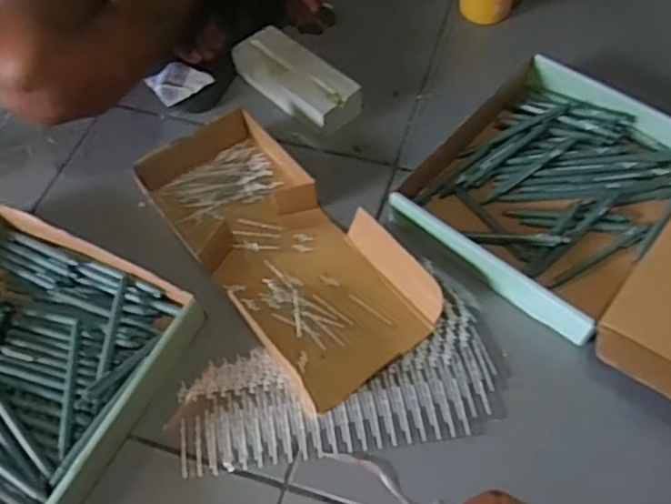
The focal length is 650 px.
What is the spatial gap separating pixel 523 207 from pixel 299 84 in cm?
31.9

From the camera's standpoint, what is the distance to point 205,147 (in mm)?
787

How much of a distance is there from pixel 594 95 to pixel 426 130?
0.686 feet

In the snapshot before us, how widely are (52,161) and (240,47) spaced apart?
0.288 meters

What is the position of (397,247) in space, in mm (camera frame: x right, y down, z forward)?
(66, -4, 693)

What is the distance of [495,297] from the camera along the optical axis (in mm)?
698

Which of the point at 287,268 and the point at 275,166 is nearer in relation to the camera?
the point at 287,268

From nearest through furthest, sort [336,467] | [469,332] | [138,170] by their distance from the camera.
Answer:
[336,467] < [469,332] < [138,170]

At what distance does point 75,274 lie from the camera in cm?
70.6

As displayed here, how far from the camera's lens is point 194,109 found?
0.873 metres

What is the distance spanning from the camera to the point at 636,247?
0.717 m

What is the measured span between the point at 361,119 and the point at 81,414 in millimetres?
501

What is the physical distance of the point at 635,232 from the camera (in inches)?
28.21

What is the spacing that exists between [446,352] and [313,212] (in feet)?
0.731

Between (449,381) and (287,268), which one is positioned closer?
(449,381)

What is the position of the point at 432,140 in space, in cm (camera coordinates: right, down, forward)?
(12.1, -13.9, 81.7)

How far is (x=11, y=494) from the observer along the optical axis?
0.565 metres

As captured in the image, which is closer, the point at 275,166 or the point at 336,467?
the point at 336,467

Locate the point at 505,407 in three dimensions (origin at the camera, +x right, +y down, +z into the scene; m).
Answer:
(0.166, 0.151, 0.637)

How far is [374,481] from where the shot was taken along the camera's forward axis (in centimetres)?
60.4

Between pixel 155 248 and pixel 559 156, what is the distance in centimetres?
49.0

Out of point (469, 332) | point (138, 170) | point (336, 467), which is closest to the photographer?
point (336, 467)

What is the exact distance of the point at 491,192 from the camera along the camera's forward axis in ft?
2.531
